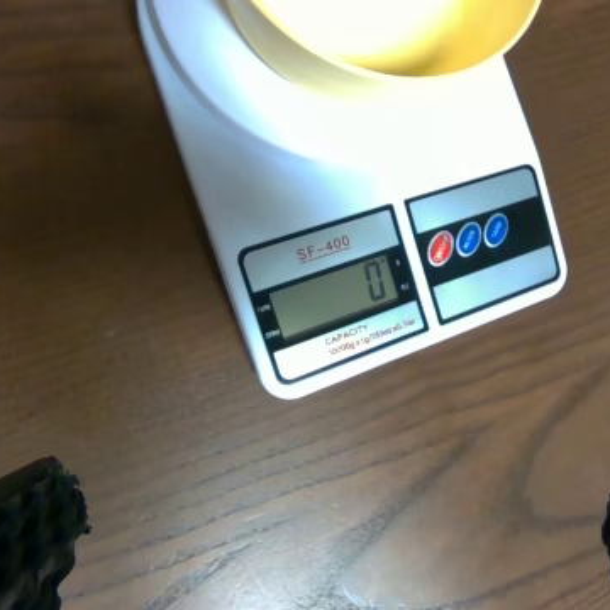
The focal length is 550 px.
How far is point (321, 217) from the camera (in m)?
0.219
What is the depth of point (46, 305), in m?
0.207
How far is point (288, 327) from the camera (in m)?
0.215
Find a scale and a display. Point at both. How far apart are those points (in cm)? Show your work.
Scale: at (371, 194), depth ≈ 22.5 cm
Display: at (353, 288), depth ≈ 22.3 cm
Difference across the image ≈ 4.0 cm
Depth difference = 22.5 - 22.3 = 0.2 cm
Total distance = sqrt(difference across the image^2 + depth difference^2) = sqrt(4.0^2 + 0.2^2) = 4.0 cm
